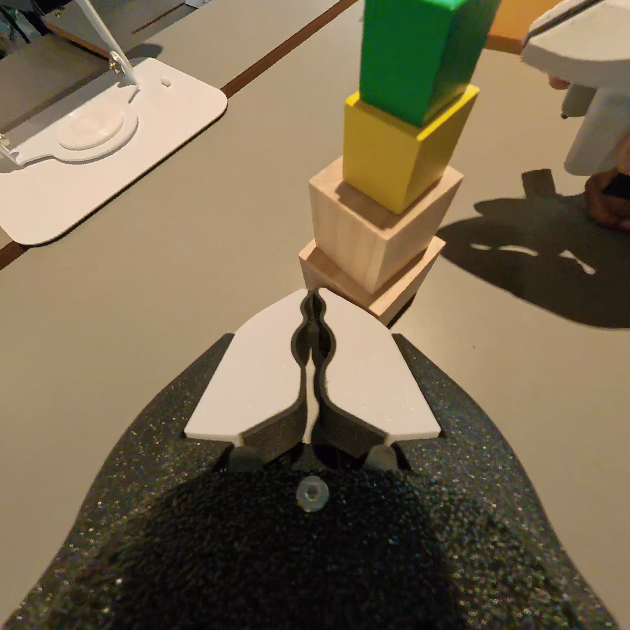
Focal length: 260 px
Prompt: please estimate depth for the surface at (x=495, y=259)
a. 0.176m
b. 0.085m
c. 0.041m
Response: a

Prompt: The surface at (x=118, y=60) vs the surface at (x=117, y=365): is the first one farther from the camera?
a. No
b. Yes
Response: b

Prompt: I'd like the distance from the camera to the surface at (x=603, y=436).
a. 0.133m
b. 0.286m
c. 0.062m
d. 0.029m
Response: a

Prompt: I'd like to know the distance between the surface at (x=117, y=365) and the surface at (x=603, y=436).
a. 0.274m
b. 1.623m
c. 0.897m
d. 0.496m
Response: a

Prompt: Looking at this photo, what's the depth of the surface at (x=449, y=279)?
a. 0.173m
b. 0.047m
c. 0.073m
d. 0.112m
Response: a

